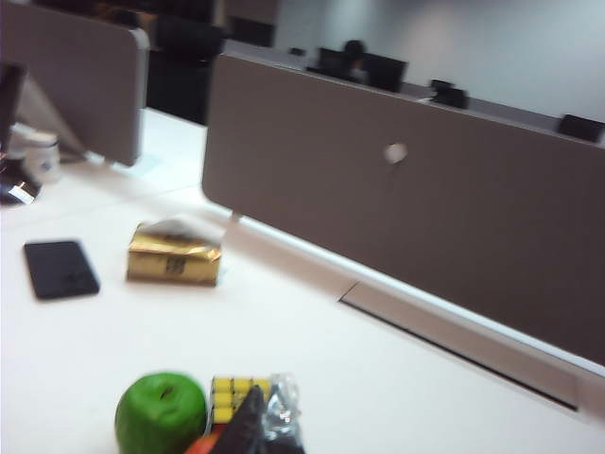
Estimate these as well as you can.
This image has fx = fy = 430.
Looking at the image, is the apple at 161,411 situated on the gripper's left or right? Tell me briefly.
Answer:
Left for the apple at 161,411.
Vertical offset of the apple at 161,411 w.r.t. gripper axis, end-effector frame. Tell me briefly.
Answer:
Around 23.8cm down, I think.
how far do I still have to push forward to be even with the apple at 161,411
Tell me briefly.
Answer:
16.1cm.
